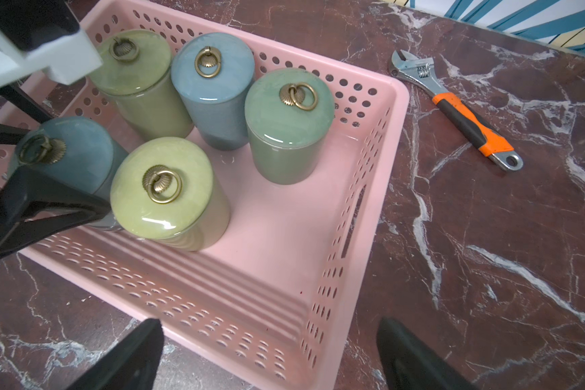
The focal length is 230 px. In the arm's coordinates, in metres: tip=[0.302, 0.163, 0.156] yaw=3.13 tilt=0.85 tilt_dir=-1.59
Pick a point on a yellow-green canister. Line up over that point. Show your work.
Yellow-green canister: at (160, 196)
Where the gripper would land: (268, 312)
Offset right in the picture: about -0.079 m
Offset up in the picture: about 0.074 m
Picture right, in the arm's axes = (cos(yaw), sin(yaw)) = (cos(3.13), sin(3.13)) = (-1.000, 0.012)
Picture up, in the arm's axes = (-sin(yaw), cos(yaw)) = (-0.012, -1.000)
Move = offset right * picture right + offset up * picture up = -0.079 * (-1.000, 0.012) + 0.074 * (-0.012, -1.000) = (0.078, -0.075) m
Goal = tip + move = (0.302, 0.163) + (0.078, -0.075) = (0.380, 0.088) m
Length of the move = sqrt(0.078^2 + (-0.075)^2) = 0.108 m
Lined up to begin with (within 0.02 m)? 0.108 >= 0.02, so no
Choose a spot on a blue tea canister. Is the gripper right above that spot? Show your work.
Blue tea canister: at (87, 147)
Where the gripper would land: (268, 312)
Offset right in the picture: about -0.146 m
Offset up in the picture: about 0.114 m
Picture right, in the arm's axes = (cos(yaw), sin(yaw)) = (cos(3.13), sin(3.13)) = (-1.000, 0.012)
Picture up, in the arm's axes = (-sin(yaw), cos(yaw)) = (-0.012, -1.000)
Move = offset right * picture right + offset up * picture up = -0.146 * (-1.000, 0.012) + 0.114 * (-0.012, -1.000) = (0.145, -0.116) m
Goal = tip + move = (0.302, 0.163) + (0.145, -0.116) = (0.447, 0.047) m
Length of the move = sqrt(0.145^2 + (-0.116)^2) = 0.186 m
Lined up (within 0.02 m)? 0.186 >= 0.02, so no
